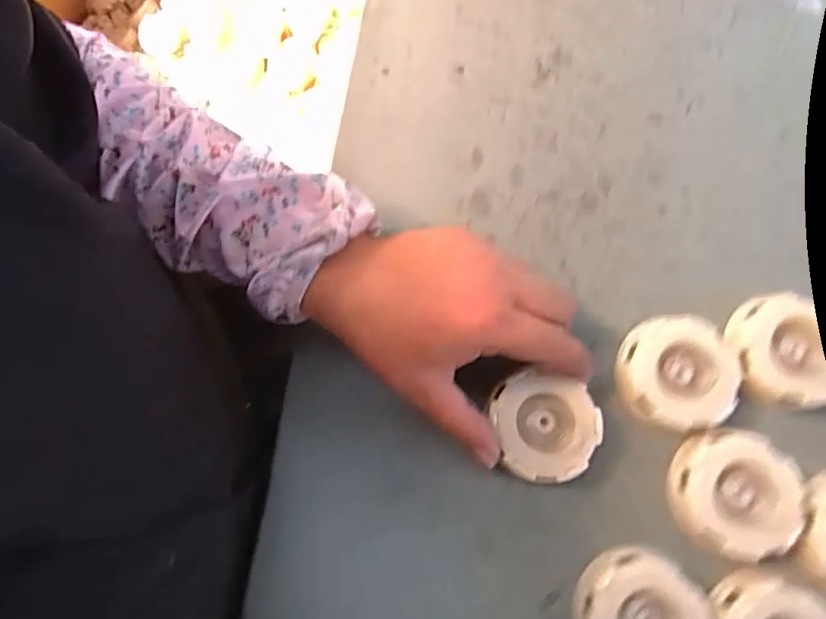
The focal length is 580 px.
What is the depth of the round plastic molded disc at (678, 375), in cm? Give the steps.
Edges: (615, 375), (742, 375)
Physical size ≈ 7.3 cm
Size in the image = 742 − 615 = 127 px
Depth = focal length × physical size ÷ size in the image = 580 × 7.3 ÷ 127 = 33.3 cm
